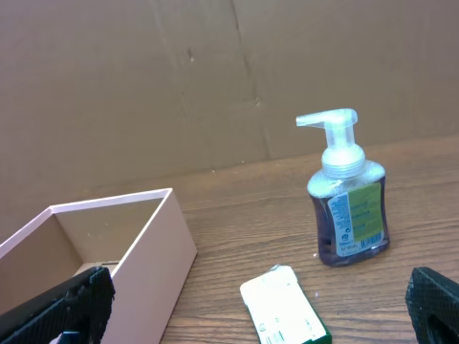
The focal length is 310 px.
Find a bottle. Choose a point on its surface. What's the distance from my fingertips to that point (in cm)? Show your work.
Where the fingertips would meet: pixel (254, 284), depth ≈ 9.5 cm
Bottle: pixel (346, 185), depth ≈ 30.5 cm
Ahead = object depth - fingertip depth = 30.5 - 9.5 = 21.0 cm
Right of the fingertips ≈ 9.0 cm
Down from the fingertips ≈ -2.0 cm
Distance = √(ahead² + right² + down²) = √(21.0² + 9.0² + (-2.0)²) = 22.9 cm
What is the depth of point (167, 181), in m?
0.669
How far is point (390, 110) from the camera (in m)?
0.557
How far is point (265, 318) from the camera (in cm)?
27.3
